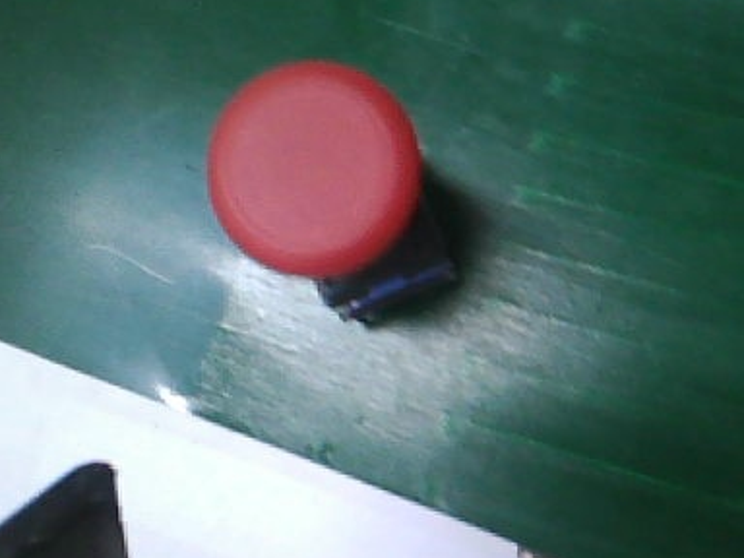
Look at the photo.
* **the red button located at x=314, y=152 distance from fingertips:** 6.9 centimetres.
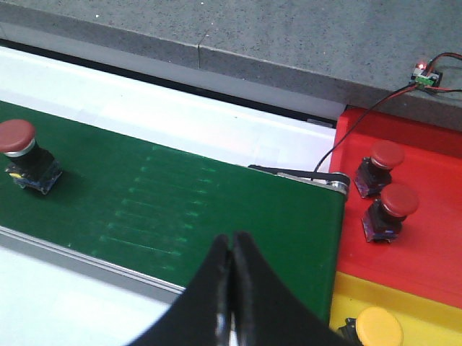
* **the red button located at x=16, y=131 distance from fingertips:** 29.9 centimetres.
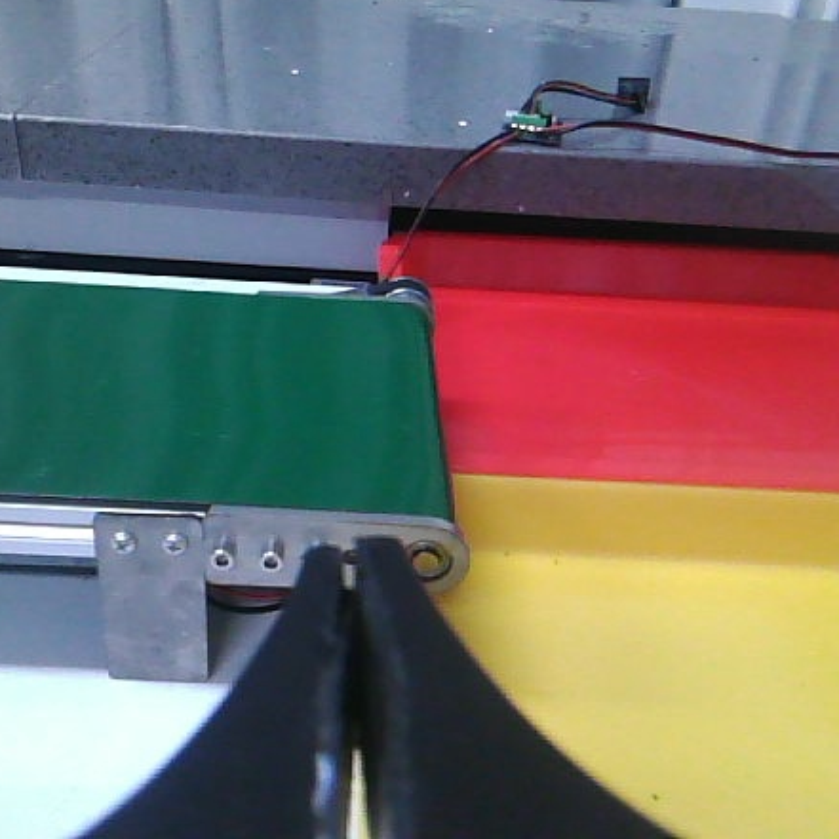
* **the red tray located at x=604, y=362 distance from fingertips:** 42.6 centimetres.
